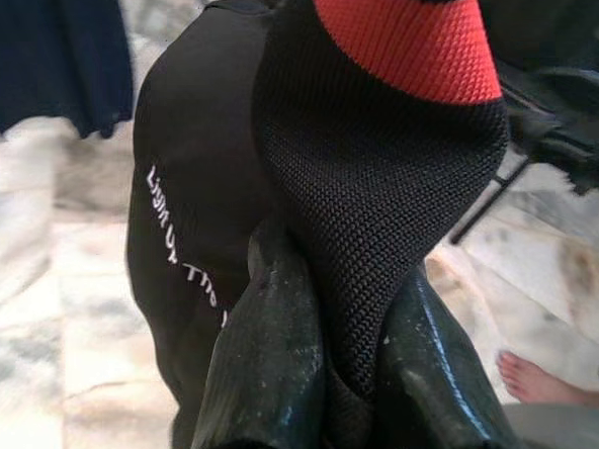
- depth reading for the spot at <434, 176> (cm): 6
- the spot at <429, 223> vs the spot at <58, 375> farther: spot at <58, 375>
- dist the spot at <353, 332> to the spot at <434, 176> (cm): 3
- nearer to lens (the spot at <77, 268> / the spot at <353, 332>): spot at <353, 332>
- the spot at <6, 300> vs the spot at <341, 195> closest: spot at <341, 195>
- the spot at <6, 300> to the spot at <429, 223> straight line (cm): 94
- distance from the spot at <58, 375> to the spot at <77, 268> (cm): 21
